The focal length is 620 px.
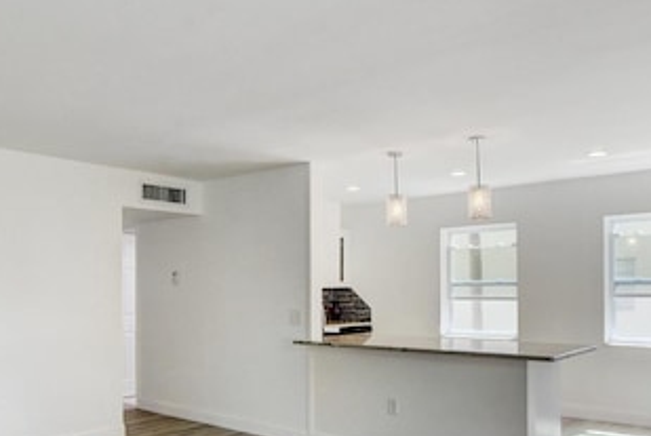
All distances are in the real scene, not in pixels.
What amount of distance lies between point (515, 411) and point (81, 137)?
3.68 meters

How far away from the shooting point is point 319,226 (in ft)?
18.4

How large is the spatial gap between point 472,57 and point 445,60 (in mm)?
129

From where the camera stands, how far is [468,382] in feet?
14.7

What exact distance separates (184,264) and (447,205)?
3241mm

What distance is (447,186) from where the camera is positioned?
278 inches

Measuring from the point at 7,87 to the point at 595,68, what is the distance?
3142 mm

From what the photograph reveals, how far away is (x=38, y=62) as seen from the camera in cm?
310

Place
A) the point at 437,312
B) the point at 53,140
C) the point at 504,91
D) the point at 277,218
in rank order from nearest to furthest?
the point at 504,91 → the point at 53,140 → the point at 277,218 → the point at 437,312

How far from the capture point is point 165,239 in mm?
6651

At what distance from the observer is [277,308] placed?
220 inches

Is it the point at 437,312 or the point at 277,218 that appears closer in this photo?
the point at 277,218

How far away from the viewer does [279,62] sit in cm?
316

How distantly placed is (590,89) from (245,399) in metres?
3.95

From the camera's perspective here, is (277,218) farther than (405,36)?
Yes

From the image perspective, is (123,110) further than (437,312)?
No

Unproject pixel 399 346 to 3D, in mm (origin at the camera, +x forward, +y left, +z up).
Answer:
(4779, -566, -1017)

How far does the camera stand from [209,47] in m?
2.95

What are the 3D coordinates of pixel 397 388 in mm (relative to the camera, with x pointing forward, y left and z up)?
(4869, -565, -1380)

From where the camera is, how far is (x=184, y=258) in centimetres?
643

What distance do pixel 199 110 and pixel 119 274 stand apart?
2.31m

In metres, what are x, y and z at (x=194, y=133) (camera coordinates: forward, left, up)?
(4.47, 0.94, 0.58)

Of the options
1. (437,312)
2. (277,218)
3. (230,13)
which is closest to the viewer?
(230,13)
